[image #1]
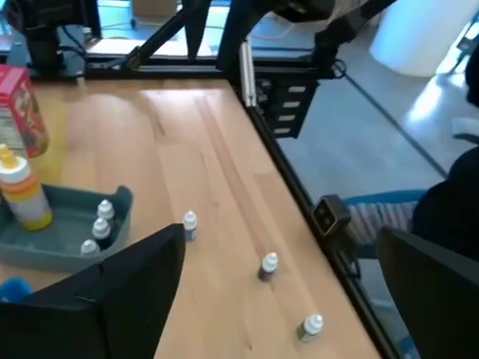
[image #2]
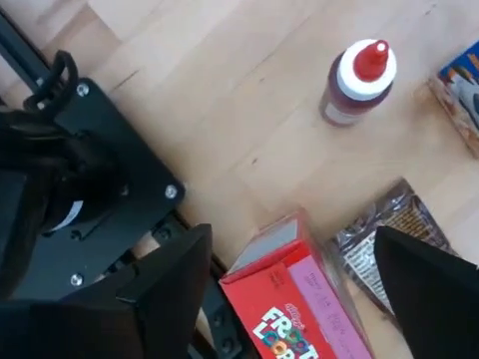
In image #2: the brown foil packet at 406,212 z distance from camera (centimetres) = 23.8
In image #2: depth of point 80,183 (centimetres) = 20.6
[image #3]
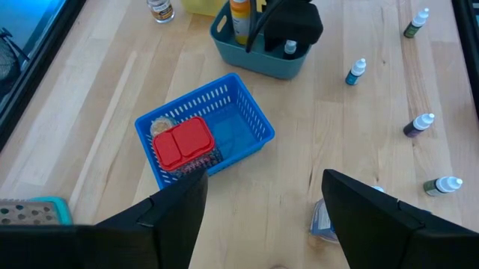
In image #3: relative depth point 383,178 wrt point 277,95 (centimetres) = -6.1
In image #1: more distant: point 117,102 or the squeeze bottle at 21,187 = point 117,102
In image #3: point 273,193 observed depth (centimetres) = 32.6
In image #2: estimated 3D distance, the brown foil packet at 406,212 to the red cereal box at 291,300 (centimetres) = 14.9
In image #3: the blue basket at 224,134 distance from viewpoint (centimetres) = 36.1
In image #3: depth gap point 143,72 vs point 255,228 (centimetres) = 11.1
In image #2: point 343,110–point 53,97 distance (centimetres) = 22.0
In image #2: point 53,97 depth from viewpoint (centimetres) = 26.1
